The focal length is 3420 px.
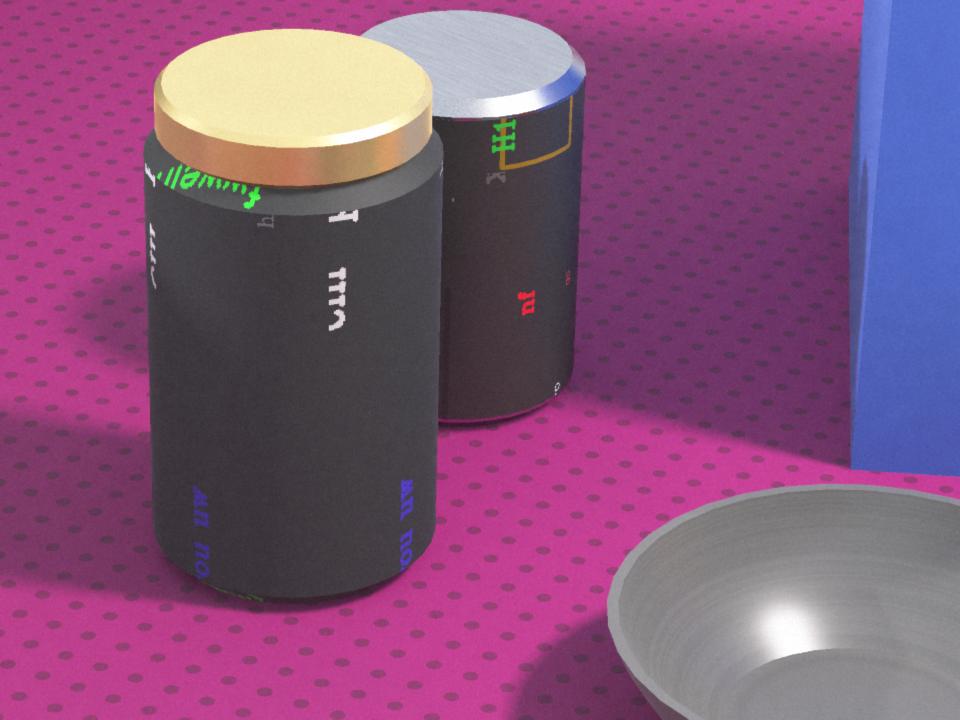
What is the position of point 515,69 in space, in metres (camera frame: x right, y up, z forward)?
(0.011, 0.086, 1.014)

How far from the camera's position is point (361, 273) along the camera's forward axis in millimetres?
907

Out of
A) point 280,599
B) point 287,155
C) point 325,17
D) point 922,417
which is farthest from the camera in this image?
point 325,17

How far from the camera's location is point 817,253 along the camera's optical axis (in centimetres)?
115.6

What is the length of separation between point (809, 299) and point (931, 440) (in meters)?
0.116

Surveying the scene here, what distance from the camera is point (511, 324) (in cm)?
102.9

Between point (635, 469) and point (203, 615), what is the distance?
0.492ft

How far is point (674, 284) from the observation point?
1.134 meters

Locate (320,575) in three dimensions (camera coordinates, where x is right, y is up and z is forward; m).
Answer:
(-0.044, -0.060, 0.947)

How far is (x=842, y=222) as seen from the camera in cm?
117.7

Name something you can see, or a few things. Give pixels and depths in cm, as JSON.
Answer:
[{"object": "jar", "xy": [293, 313], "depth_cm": 90.7}]

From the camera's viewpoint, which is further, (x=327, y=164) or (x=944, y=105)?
(x=944, y=105)

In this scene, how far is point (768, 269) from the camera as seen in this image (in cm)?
114.5

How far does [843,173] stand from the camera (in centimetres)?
121.2

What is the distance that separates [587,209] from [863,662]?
0.957 ft

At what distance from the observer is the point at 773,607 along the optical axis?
93.9cm

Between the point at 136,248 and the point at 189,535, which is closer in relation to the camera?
the point at 189,535

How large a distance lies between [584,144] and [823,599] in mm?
324
